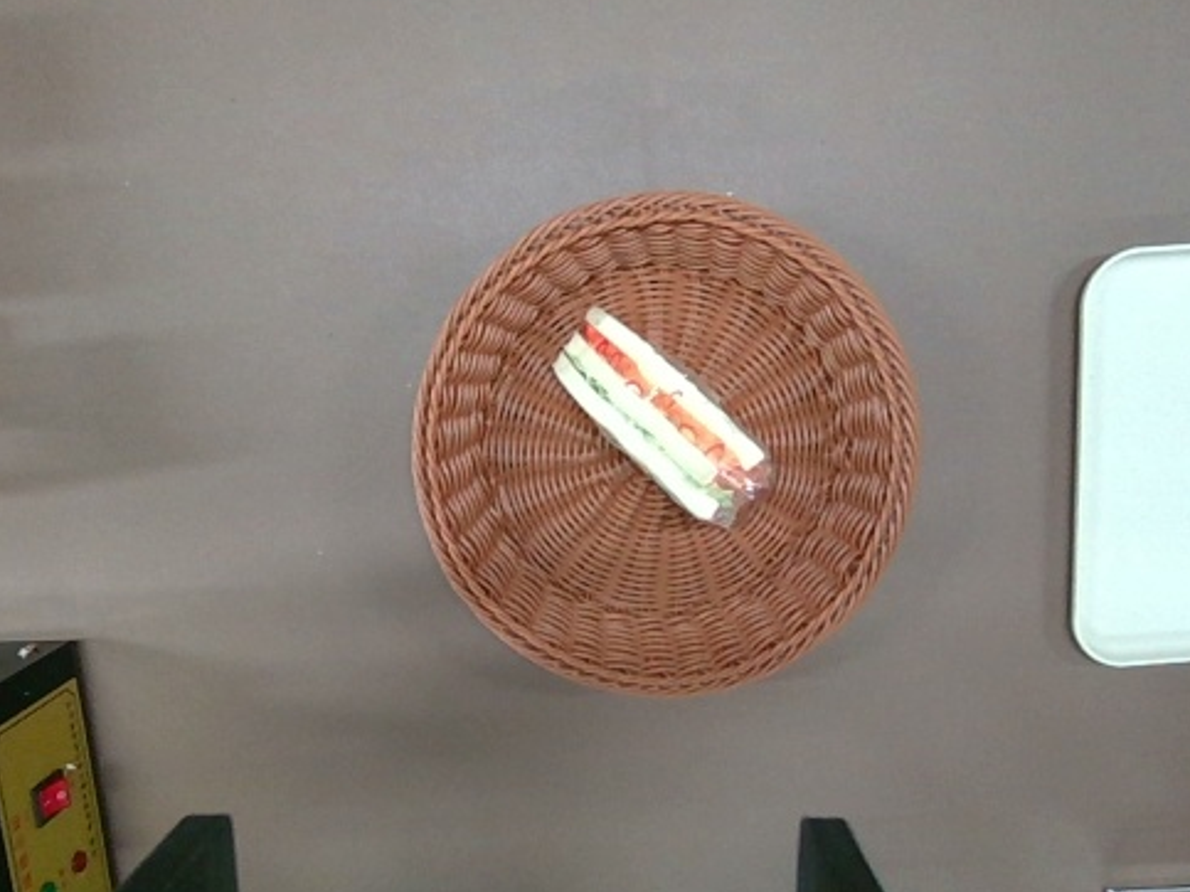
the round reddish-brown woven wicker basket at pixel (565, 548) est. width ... 0.29 m.
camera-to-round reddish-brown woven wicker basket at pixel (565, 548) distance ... 0.61 m.
